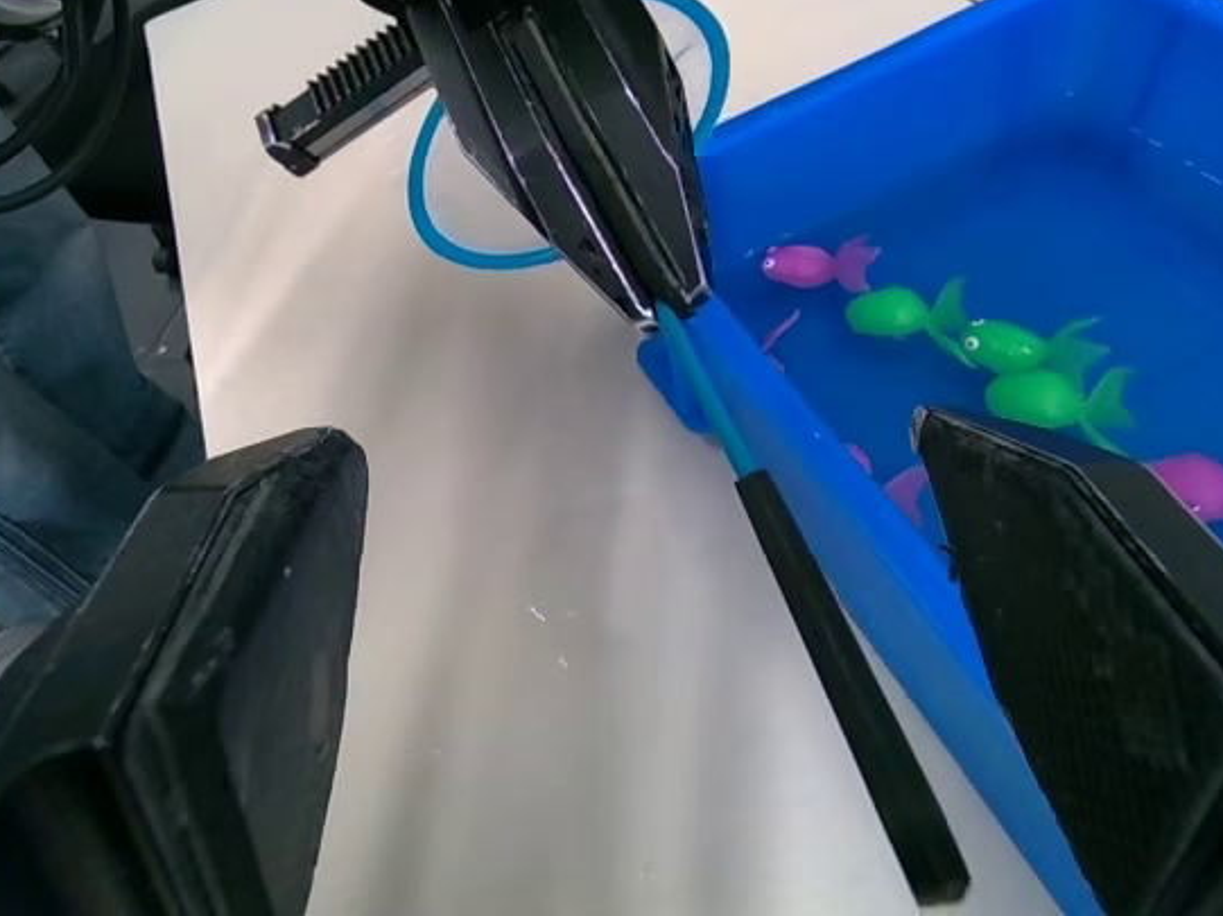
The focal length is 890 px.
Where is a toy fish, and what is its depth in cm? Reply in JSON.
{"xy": [1004, 349], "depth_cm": 24.3}
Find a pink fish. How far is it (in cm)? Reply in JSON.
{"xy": [794, 265], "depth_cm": 27.9}
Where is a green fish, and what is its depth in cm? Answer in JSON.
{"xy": [889, 315], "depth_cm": 25.6}
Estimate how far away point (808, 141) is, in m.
0.264
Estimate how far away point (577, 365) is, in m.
0.299
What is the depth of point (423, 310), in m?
0.338
